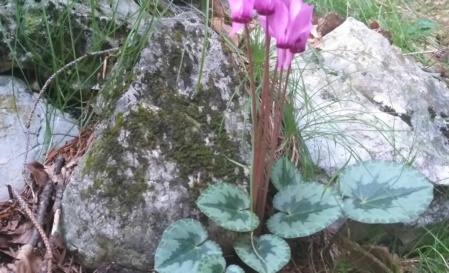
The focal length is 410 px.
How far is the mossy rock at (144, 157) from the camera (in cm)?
28.4
